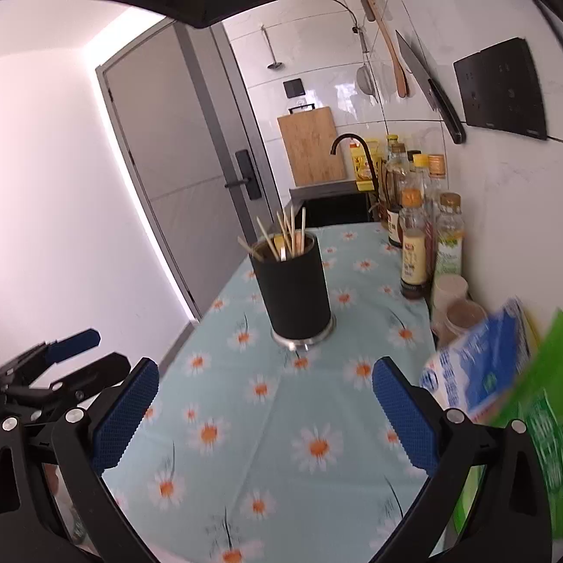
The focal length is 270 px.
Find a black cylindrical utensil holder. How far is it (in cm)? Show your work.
Position in the image: (292, 286)
Edges: (262, 295), (325, 283)
Span in pixels = sqrt((325 - 262)^2 + (295 - 283)^2) = 64 px
Real span ≈ 9.9 cm
Distance from the camera = focal length * real span / span in pixels = 270 * 9.9 / 64 = 41.8 cm
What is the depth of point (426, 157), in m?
0.374
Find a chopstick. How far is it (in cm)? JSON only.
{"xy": [253, 253], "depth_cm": 40.0}
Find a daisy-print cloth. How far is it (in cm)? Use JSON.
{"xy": [263, 452], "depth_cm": 29.2}
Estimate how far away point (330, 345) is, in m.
0.422
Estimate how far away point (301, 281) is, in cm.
37.9
